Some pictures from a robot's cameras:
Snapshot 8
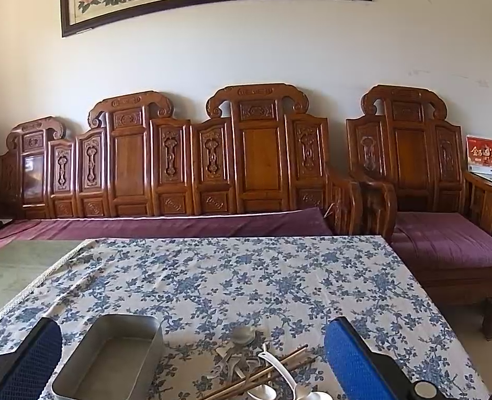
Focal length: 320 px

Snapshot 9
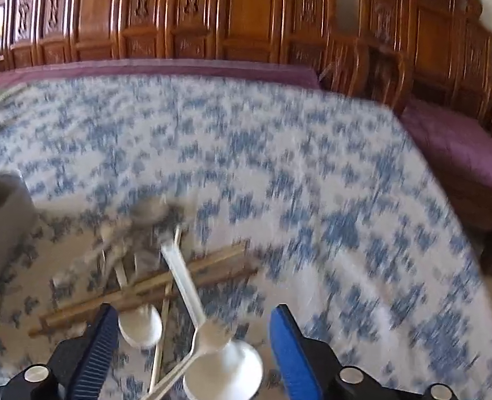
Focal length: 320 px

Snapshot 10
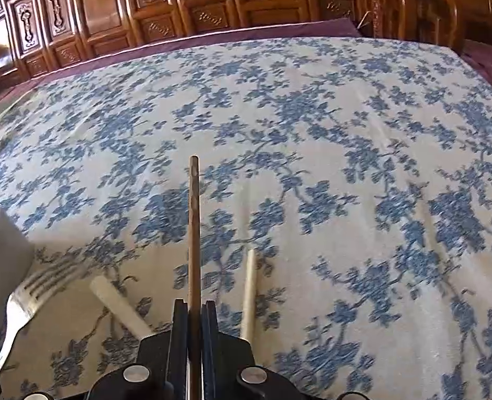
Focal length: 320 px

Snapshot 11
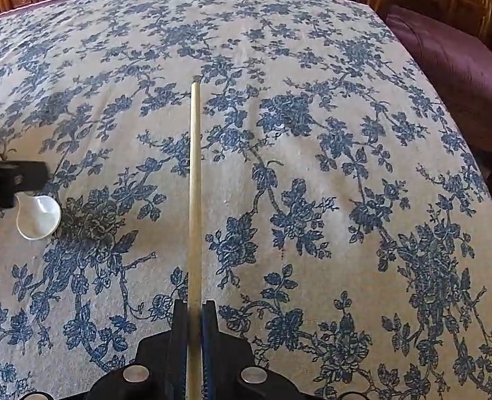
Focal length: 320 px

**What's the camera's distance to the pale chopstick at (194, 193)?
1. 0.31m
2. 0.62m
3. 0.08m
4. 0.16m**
4.

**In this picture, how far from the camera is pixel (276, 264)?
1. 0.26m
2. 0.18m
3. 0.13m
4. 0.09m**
2.

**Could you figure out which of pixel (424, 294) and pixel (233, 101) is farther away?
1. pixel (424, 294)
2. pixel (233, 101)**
2.

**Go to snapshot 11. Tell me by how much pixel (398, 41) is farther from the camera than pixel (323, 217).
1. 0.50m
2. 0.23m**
2.

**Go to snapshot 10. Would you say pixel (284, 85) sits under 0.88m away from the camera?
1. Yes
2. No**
1.

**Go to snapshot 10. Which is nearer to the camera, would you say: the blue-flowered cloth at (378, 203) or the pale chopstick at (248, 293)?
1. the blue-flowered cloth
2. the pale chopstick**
2.

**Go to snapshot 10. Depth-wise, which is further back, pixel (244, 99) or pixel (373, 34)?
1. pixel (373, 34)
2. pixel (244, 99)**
1.

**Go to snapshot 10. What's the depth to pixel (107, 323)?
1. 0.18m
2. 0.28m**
1.

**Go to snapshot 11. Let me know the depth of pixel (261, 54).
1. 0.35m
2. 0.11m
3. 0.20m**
1.

